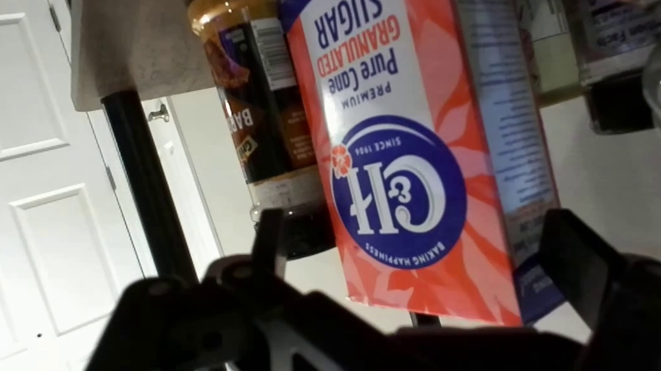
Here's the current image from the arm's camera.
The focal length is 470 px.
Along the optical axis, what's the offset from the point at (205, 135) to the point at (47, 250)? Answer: 57 centimetres
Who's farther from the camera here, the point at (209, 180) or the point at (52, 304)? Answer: the point at (52, 304)
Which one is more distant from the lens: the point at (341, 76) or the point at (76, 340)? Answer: the point at (76, 340)
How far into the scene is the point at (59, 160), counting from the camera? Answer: 206 centimetres
